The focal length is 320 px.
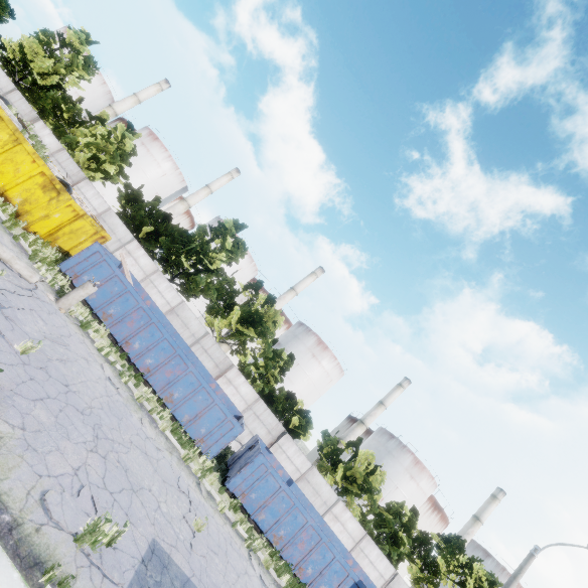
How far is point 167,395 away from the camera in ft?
48.9

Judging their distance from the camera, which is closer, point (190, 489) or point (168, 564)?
point (168, 564)

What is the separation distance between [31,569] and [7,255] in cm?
995

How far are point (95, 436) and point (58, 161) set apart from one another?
23675mm

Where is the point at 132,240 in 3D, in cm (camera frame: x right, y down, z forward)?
(-1165, -384, 2317)

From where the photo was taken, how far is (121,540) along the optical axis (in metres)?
6.38

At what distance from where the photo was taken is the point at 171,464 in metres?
11.2

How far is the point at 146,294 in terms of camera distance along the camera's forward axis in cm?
1990

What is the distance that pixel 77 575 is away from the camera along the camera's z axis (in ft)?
16.2

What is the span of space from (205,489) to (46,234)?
583 inches

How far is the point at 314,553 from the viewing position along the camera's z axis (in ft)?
47.3

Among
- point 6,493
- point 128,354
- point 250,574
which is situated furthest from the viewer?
point 128,354

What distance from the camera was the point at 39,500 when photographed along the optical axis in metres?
5.33

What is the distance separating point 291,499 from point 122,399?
8.99m

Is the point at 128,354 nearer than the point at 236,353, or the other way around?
the point at 128,354

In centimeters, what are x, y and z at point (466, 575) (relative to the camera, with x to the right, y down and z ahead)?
(1284, 2099, 2352)

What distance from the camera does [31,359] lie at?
813 cm

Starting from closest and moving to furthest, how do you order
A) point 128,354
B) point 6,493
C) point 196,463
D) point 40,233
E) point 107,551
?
1. point 6,493
2. point 107,551
3. point 196,463
4. point 128,354
5. point 40,233

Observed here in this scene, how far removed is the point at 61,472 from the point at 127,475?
2353mm

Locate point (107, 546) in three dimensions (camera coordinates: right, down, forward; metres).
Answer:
(-3.49, 4.71, 5.83)

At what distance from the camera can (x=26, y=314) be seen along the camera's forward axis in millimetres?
9464

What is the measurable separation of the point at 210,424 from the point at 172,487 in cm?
486

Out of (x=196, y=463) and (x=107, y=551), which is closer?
(x=107, y=551)
